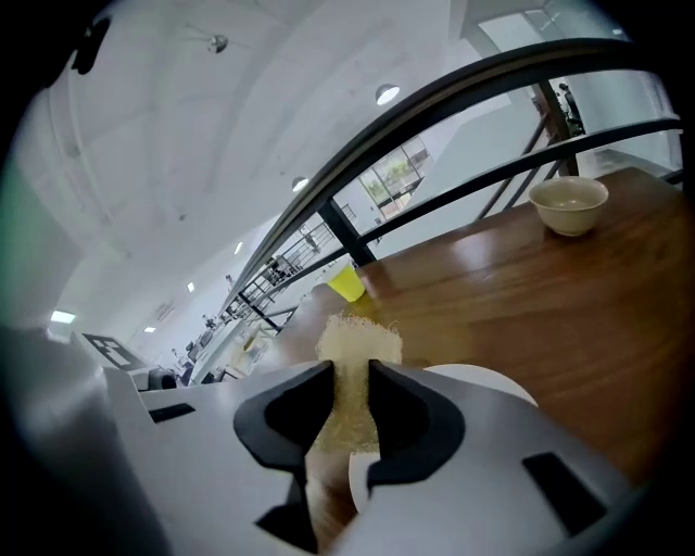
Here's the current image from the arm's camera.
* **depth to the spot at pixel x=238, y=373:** 95.0 cm
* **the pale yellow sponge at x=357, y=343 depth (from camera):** 11.2 cm
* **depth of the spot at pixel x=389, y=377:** 8.0 cm
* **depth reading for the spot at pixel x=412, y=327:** 20.7 cm
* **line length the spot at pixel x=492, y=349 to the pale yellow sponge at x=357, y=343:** 13.1 cm
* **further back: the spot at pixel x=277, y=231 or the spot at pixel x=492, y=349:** The spot at pixel x=277, y=231
